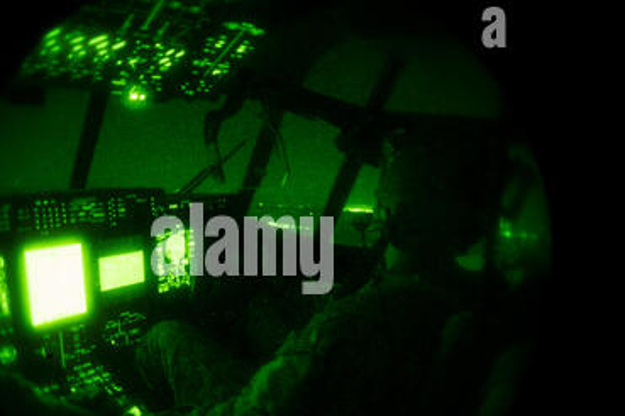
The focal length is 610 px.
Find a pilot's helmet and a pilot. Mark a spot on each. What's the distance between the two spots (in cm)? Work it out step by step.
Pilot's helmet: at (439, 186), depth ≈ 124.3 cm
Pilot: at (322, 369), depth ≈ 120.7 cm
Gap in the image plane ≈ 43.9 cm
Depth gap = 124.3 − 120.7 = 3.6 cm
Total distance = √(gap in the image plane² + depth gap²) = √(43.9² + 3.6²) = 44.0 cm
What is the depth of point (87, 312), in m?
1.663
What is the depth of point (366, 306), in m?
1.237
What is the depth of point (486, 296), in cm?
121.6
